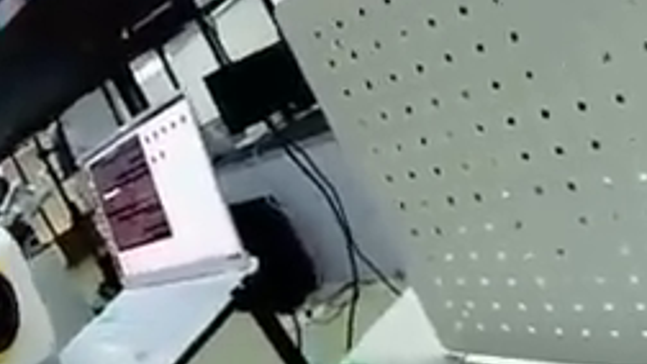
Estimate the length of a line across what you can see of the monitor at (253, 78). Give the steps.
True size ≈ 35.1 cm
Endpoints: (244, 57), (270, 115)
Apparent size = √((270 − 244)² + (115 − 57)²) = 64 px
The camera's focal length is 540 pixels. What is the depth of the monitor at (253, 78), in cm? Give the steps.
Distance from the camera = focal length × true size / apparent size = 540 × 35.1 / 64 = 296.2 cm
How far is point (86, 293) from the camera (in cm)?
381.5
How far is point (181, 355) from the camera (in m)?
0.56
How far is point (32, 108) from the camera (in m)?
0.65
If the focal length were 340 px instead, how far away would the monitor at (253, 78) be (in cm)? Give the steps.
Distance from the camera = focal length × true size / apparent size = 340 × 35.1 / 64 = 186.5 cm
